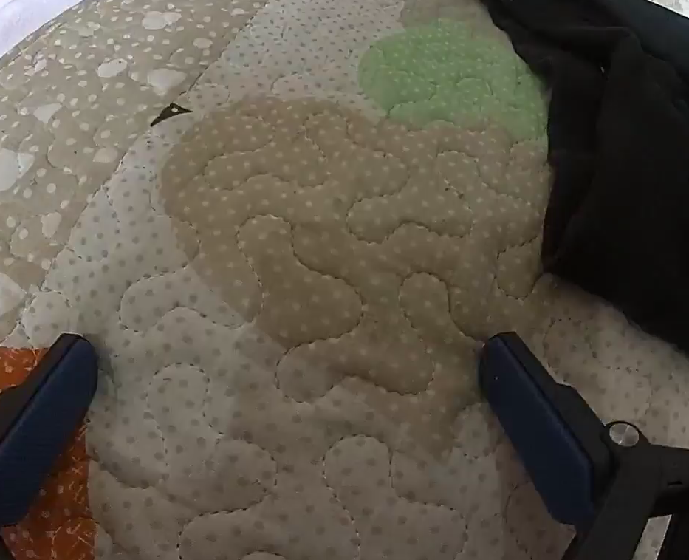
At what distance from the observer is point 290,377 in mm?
102

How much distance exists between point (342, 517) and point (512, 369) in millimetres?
48

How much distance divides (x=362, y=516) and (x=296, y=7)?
0.640 ft

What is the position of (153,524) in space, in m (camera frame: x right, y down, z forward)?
(-0.038, 0.054, 0.081)

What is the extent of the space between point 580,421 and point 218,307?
0.277 ft

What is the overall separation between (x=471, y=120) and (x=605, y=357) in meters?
0.091

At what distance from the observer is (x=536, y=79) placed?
168 millimetres

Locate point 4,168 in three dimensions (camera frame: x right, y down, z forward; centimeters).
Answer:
(-11.3, -3.3, 11.8)

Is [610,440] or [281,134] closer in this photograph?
[610,440]

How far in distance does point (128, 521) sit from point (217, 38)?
0.558 ft

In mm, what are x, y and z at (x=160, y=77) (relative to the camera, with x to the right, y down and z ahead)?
(-67, -73, 144)

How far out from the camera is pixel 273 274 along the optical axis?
0.372 ft

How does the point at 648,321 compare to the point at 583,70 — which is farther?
the point at 583,70

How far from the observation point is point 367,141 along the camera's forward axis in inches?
5.47

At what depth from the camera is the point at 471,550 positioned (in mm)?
86

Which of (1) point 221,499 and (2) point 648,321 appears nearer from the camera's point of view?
(1) point 221,499

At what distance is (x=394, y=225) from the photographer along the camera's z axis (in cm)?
12.5

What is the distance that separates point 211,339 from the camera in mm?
103

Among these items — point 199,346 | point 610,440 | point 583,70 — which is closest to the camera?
point 610,440

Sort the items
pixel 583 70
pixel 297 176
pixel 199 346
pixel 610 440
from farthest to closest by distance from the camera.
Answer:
pixel 583 70 > pixel 297 176 > pixel 199 346 > pixel 610 440

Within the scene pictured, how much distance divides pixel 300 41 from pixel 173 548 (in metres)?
0.175

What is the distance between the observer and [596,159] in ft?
0.399

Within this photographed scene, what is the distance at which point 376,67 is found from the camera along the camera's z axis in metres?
0.159
